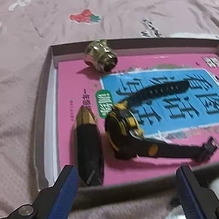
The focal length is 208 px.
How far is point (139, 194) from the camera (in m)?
0.158
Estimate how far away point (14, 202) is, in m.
0.142
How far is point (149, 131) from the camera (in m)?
0.215
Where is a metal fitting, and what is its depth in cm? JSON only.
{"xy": [101, 56], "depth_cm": 26.3}
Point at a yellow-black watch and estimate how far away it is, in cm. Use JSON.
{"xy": [129, 130], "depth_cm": 16.6}
